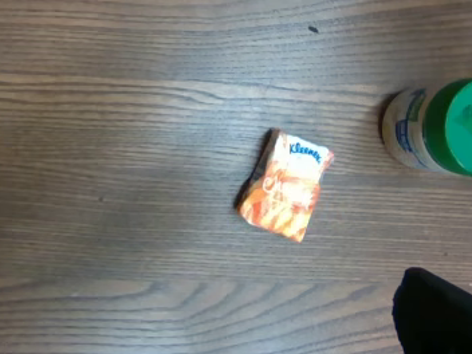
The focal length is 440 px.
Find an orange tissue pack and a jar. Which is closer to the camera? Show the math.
Orange tissue pack: at (283, 187), depth ~ 32.5 cm
Jar: at (461, 125), depth ~ 27.5 cm
Compare the depths: 27.5 < 32.5
Closer: jar
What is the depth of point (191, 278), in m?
0.35
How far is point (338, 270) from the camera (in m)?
0.36
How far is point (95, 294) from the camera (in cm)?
35.2
